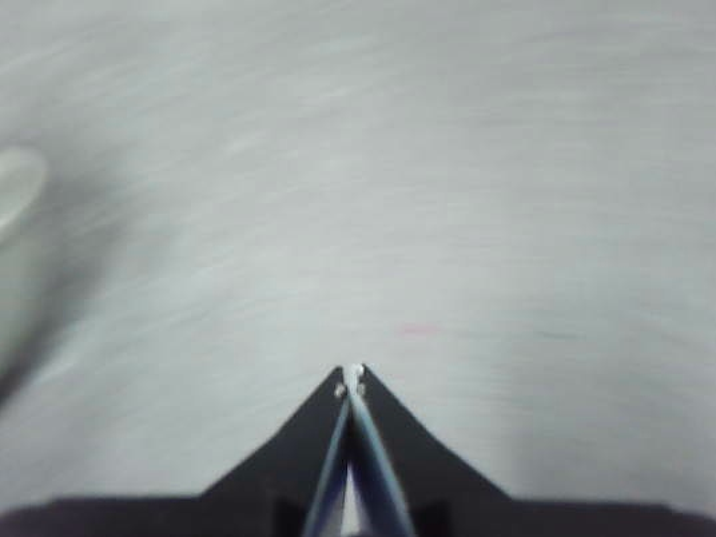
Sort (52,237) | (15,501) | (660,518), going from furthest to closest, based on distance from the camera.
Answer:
1. (52,237)
2. (15,501)
3. (660,518)

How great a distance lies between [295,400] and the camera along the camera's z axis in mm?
377

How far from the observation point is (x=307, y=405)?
0.351 ft

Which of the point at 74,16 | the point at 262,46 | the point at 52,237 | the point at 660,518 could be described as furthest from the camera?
the point at 74,16

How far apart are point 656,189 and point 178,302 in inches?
14.56

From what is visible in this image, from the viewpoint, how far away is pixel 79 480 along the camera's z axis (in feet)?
1.148

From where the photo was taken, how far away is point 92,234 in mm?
465

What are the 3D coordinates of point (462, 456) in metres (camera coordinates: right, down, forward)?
(0.061, 0.109, 0.351)

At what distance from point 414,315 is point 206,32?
0.405 metres

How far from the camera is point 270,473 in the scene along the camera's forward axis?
0.083 m

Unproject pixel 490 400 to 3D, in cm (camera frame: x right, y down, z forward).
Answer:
(8.1, 8.1, 37.1)

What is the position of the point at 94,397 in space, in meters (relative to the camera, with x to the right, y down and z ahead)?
(-0.167, 0.082, 0.382)

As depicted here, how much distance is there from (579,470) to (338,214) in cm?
24.4

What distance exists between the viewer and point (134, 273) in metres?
0.441

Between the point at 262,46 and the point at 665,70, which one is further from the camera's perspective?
the point at 262,46

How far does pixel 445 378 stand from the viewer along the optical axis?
0.381m

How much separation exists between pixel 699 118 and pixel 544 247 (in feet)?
0.678

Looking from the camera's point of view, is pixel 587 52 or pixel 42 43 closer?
pixel 587 52

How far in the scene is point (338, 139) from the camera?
52.1 centimetres

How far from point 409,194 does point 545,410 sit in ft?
0.647

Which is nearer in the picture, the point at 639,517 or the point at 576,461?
the point at 639,517

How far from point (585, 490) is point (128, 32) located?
23.67 inches

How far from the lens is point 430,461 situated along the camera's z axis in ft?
0.290
